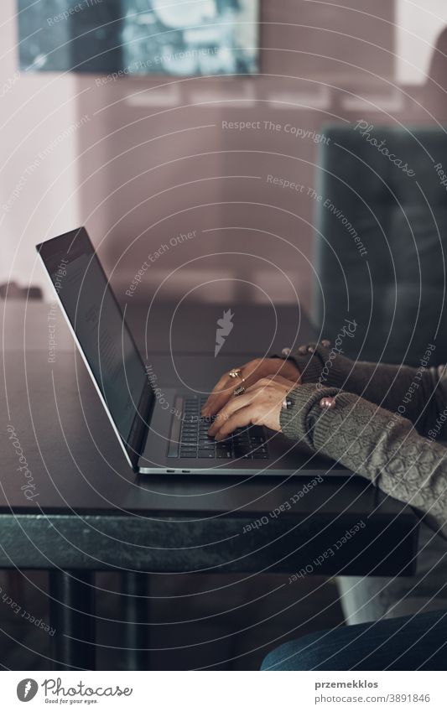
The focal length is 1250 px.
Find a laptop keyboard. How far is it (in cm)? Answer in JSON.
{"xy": [209, 445], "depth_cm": 115.6}
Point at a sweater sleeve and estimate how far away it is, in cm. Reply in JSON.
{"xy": [382, 384], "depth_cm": 131.9}
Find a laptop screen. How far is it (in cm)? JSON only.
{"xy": [99, 327], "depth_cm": 120.3}
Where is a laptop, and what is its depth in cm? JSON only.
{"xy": [137, 391], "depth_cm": 125.5}
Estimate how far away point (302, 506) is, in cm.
104.3
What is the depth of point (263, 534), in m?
1.032
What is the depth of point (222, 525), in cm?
102.5
